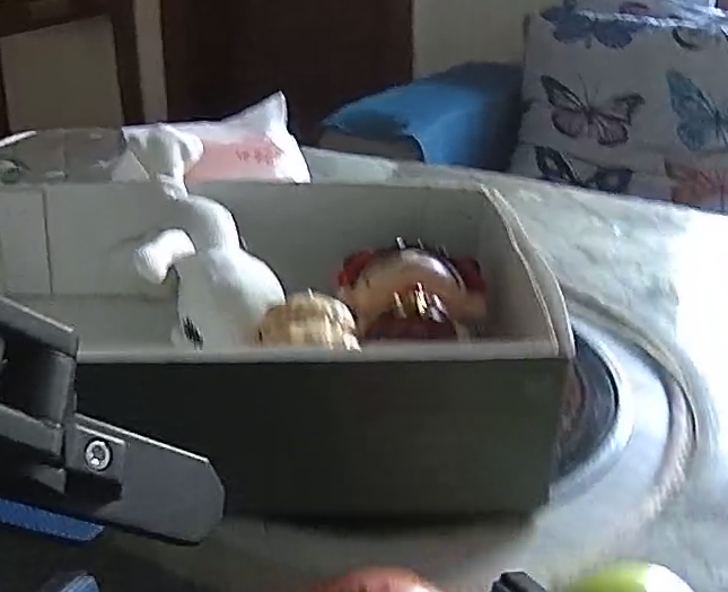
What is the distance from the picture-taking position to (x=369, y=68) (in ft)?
7.955

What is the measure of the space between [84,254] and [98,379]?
0.636 ft

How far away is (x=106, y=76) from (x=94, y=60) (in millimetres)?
70

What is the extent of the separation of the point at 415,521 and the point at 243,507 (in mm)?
63

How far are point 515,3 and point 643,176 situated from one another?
678 mm

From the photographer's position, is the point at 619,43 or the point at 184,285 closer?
the point at 184,285

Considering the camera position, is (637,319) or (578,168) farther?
(578,168)

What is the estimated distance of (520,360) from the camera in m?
0.275

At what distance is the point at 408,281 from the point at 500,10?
1.824m

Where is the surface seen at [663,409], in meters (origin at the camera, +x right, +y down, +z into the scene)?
(0.141, 0.051, 0.374)

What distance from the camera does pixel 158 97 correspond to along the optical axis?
2.604m

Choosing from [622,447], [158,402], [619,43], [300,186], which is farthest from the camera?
[619,43]

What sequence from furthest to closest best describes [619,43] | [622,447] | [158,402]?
[619,43], [622,447], [158,402]

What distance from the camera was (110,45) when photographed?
2.550 metres

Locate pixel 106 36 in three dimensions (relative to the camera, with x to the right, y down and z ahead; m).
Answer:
(-0.812, -0.852, 2.540)

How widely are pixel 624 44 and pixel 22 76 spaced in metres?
2.063

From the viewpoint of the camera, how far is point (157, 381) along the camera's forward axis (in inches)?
10.65

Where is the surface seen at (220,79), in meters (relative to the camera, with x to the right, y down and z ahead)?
(-0.461, -0.717, 2.679)

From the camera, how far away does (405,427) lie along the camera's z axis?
0.282 m

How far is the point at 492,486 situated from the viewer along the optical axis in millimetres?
293

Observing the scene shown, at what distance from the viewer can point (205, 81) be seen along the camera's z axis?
2.624 m

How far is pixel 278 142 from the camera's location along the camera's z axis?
55.3cm

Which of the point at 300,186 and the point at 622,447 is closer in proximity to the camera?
the point at 622,447
